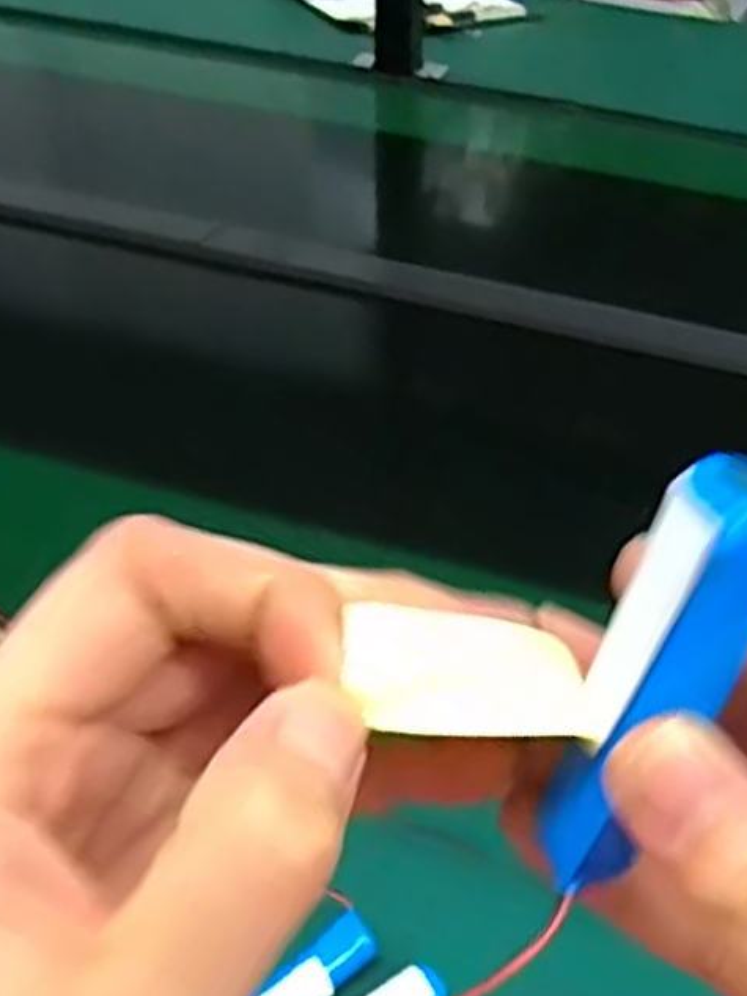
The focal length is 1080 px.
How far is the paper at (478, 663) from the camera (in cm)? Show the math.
Edges: (340, 669), (583, 676)
Physical size ≈ 3.6 cm
Apparent size = √((583 − 340)² + (676 − 669)²) = 243 px
Depth = focal length × physical size / apparent size = 1080 × 3.6 / 243 = 16.0 cm
